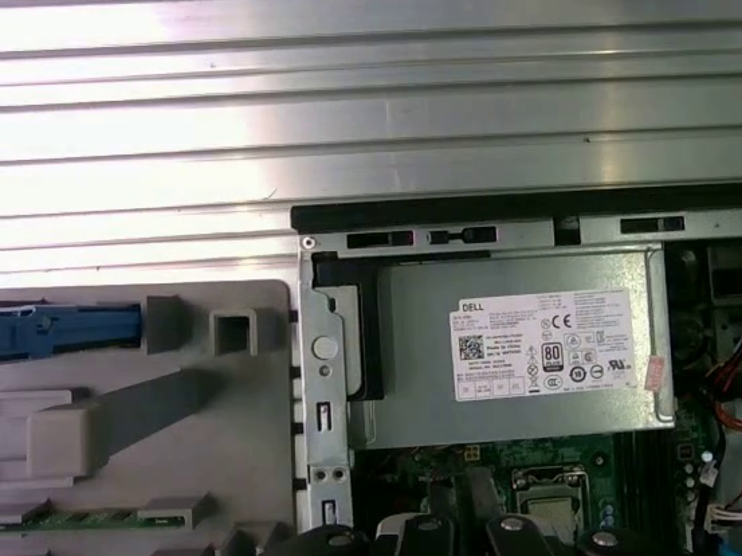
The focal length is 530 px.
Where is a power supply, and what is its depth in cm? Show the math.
Position in the image: (523, 345)
Opposite edges: (501, 256), (512, 438)
Size in the image = √((512 − 501)² + (438 − 256)²) = 182 px
Real size ≈ 7.7 cm
Depth = focal length × real size / size in the image = 530 × 7.7 / 182 = 22.4 cm
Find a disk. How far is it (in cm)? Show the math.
Position in the image: (67, 331)
Opposite edges: (68, 307), (72, 351)
Size in the image = √((72 − 68)² + (351 − 307)²) = 44 px
Real size ≈ 2.3 cm
Depth = focal length × real size / size in the image = 530 × 2.3 / 44 = 27.7 cm
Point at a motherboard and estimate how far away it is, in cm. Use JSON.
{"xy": [443, 464], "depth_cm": 35.7}
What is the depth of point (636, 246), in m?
0.223
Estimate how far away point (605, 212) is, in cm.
21.6
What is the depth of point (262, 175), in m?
0.381
